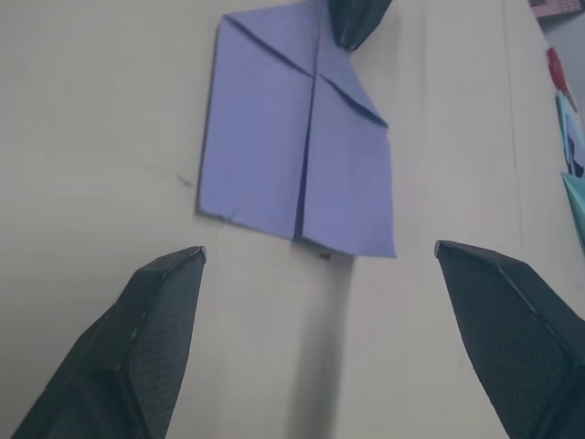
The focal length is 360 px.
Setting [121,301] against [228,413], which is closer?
[121,301]

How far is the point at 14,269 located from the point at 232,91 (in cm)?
8.3

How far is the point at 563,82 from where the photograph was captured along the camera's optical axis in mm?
579

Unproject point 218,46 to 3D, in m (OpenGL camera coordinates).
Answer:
(-0.026, 0.060, -0.125)

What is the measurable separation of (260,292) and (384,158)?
97 mm

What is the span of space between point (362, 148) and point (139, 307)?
0.129m

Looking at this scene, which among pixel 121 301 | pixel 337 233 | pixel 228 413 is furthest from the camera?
pixel 337 233

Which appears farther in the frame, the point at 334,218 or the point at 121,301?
the point at 334,218

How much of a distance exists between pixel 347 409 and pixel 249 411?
4.8 cm

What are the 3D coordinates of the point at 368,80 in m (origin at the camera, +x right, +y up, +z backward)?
(0.042, 0.075, -0.197)

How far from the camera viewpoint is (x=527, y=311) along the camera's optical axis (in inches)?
2.51

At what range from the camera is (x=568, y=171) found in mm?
503

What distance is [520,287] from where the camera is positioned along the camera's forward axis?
0.068 m

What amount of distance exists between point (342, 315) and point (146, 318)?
0.096 m

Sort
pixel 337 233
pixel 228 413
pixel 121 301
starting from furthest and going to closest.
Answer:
pixel 337 233 > pixel 228 413 > pixel 121 301

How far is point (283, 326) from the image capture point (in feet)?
0.407

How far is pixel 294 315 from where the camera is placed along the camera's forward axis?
0.422 feet

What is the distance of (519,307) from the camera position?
0.066m

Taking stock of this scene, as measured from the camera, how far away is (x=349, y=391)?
13.9 centimetres

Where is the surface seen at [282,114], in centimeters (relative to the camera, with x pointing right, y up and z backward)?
(-0.4, 3.9, -13.9)

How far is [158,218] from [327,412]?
9.2 cm

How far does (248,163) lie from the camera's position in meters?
0.123

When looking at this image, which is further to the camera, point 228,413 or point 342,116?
point 342,116
